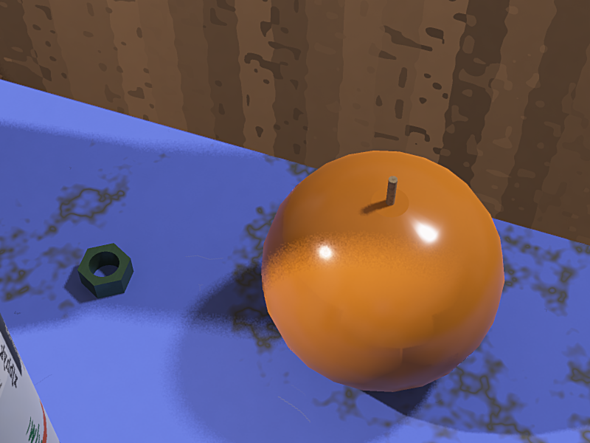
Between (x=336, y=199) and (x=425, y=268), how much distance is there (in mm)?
33

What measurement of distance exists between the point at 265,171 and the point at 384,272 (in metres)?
0.115

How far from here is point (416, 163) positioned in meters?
0.291

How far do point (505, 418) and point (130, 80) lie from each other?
25.42 inches

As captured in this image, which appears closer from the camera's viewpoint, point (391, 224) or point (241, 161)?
point (391, 224)

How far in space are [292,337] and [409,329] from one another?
3.8cm

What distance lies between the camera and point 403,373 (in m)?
0.280

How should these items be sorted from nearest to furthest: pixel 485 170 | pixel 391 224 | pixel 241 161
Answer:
pixel 391 224 → pixel 241 161 → pixel 485 170

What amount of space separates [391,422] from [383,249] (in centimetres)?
7.0

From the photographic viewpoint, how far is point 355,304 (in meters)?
0.269

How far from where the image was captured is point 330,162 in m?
0.300

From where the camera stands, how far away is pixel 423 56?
29.15 inches

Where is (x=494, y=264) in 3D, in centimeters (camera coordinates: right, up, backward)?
(5.8, -1.3, -28.4)

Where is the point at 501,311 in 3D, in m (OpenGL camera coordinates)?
(0.071, -0.031, -0.335)

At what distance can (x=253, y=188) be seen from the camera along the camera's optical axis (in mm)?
367

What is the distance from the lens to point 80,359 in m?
0.324

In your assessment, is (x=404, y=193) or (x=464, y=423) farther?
(x=464, y=423)

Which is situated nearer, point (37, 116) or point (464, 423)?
point (464, 423)

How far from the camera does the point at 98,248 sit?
0.340 meters

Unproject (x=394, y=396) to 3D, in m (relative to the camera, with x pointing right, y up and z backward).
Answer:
(0.032, -0.057, -0.316)

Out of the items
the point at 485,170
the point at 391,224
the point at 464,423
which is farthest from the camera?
the point at 485,170

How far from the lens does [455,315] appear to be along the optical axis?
273 mm

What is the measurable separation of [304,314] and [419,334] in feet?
0.107
